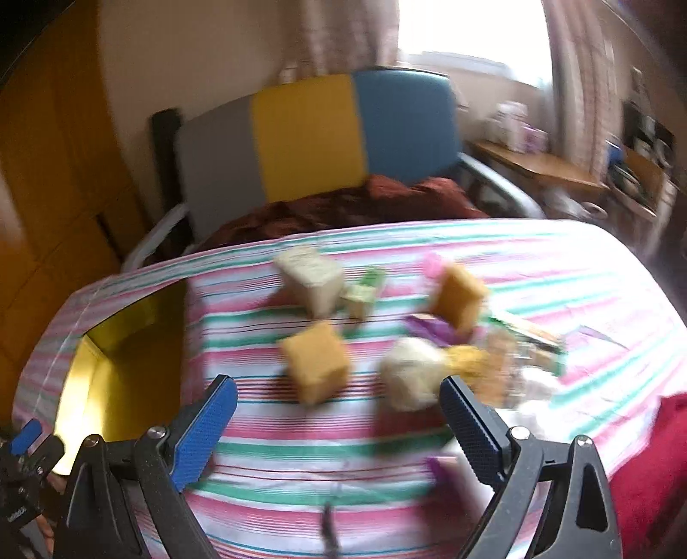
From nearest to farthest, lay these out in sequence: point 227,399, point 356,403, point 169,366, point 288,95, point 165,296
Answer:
point 227,399
point 356,403
point 169,366
point 165,296
point 288,95

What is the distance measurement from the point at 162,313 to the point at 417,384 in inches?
15.66

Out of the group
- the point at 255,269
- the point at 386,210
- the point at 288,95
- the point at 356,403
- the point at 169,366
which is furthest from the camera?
the point at 288,95

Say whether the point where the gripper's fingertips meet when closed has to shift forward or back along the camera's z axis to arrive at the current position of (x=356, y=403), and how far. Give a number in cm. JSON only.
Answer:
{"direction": "forward", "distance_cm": 11.2}

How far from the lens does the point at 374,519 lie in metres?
0.157

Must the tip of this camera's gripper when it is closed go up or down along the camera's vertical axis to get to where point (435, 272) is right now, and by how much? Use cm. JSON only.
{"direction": "up", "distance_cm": 6.8}

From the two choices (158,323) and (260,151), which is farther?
(260,151)

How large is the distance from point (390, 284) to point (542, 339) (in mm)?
216

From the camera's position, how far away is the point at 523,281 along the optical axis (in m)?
0.329

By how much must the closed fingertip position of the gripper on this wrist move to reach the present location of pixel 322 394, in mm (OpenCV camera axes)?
(-15, 54, 113)

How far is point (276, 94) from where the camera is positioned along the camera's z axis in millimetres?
739

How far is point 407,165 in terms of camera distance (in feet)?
2.784

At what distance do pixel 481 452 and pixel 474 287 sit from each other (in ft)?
0.708

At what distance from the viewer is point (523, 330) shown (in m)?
0.248

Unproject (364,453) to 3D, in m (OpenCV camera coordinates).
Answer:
(0.024, 0.134, 0.203)

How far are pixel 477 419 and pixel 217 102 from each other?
54.87 inches

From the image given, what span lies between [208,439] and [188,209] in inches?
45.49

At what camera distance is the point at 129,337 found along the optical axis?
14.14 inches

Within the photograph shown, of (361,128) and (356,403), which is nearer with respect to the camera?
(356,403)

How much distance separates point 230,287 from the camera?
0.406m

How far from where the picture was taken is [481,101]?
2.900ft

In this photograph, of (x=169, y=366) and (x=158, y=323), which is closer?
(x=169, y=366)

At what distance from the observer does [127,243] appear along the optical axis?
1052mm

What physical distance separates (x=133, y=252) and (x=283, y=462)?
0.871 meters

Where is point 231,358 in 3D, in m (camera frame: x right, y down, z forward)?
(-0.130, 0.072, 0.302)

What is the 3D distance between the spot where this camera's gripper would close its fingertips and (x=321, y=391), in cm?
12.3

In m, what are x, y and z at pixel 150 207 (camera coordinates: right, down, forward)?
(-1.114, -0.550, 1.221)
